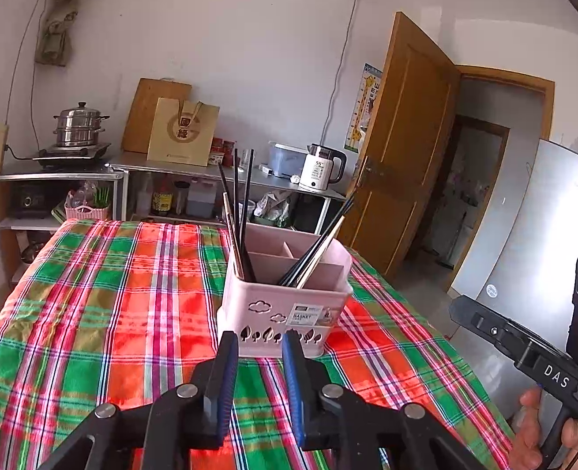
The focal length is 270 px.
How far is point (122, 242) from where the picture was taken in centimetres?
46.4

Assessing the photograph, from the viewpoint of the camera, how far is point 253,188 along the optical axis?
1.664 meters

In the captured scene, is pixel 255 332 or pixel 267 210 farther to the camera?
pixel 267 210

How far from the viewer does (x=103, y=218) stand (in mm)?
1006

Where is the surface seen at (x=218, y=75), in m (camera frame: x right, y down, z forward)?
(-0.384, -0.952, 1.358)

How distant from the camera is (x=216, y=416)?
0.206ft

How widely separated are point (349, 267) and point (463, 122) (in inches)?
138.47

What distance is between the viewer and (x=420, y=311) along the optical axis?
2.131 metres

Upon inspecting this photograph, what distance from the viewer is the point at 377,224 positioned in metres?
1.699

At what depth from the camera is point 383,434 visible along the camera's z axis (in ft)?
0.193

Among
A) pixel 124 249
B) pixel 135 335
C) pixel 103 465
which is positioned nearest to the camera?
pixel 103 465

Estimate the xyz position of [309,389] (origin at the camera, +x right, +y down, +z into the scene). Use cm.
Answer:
(0.8, 4.9, 7.7)

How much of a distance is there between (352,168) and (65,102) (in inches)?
76.32

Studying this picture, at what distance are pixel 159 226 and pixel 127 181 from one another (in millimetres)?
650

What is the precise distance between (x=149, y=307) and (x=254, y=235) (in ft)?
0.587

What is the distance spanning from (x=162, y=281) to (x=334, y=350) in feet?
0.949

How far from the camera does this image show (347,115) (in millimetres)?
1753

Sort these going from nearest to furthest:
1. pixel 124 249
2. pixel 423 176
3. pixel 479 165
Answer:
1. pixel 124 249
2. pixel 423 176
3. pixel 479 165

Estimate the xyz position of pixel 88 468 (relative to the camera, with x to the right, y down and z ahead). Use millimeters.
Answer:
(-46, 54, 32)

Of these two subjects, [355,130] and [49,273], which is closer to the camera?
[49,273]

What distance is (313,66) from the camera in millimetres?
1521

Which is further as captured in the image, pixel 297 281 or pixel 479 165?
pixel 479 165

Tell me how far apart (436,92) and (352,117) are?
65.0 centimetres
